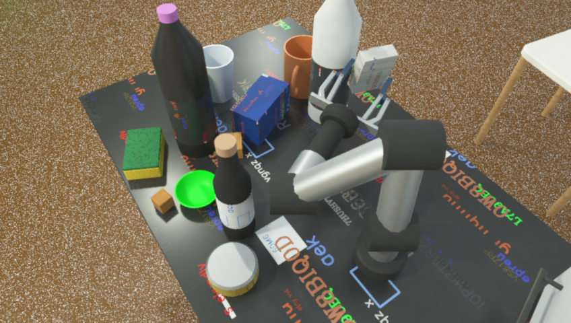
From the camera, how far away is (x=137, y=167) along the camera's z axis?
0.781 metres

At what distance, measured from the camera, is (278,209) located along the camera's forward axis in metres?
0.615

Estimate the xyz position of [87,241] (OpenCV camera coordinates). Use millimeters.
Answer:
(-680, 274, 1400)

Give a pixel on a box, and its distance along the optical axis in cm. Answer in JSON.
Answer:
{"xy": [260, 109], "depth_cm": 82.5}

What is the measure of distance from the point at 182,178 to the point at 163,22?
0.951 feet

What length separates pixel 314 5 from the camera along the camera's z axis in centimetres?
234.2

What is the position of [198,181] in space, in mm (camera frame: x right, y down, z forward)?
(-169, 39, 796)

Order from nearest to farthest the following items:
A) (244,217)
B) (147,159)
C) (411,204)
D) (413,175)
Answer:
1. (413,175)
2. (411,204)
3. (244,217)
4. (147,159)

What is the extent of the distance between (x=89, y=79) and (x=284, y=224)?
1580 mm

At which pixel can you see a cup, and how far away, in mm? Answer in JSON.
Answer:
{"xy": [221, 73], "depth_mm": 870}

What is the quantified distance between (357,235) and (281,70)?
48.1 cm

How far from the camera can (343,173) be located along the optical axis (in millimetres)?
562

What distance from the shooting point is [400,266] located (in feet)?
2.166

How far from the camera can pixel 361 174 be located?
1.806 ft

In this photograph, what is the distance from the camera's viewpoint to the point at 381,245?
60.3cm

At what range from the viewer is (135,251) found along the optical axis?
4.517 ft

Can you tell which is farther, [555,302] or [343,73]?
[343,73]

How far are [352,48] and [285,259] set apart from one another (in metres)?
0.403

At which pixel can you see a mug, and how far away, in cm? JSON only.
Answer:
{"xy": [297, 65], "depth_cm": 88.0}

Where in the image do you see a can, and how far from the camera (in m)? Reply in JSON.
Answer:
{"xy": [232, 268], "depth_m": 0.655}

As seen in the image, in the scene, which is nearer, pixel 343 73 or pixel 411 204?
pixel 411 204
